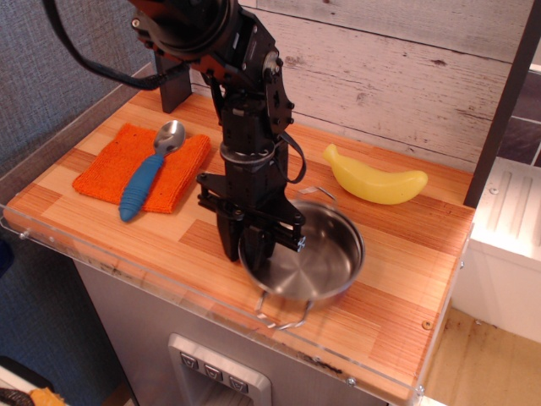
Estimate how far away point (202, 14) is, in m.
0.243
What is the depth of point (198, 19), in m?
0.241
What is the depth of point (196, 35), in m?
0.249
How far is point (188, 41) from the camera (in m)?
0.252
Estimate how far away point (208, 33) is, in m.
0.250
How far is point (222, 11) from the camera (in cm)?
24.6
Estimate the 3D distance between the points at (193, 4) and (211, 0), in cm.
1.6
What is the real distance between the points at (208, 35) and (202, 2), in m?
0.017
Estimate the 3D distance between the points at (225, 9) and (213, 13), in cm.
0.6
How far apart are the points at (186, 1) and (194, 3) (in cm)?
0.7
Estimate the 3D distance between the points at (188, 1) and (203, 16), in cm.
1.5
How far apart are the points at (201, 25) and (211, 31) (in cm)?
0.7
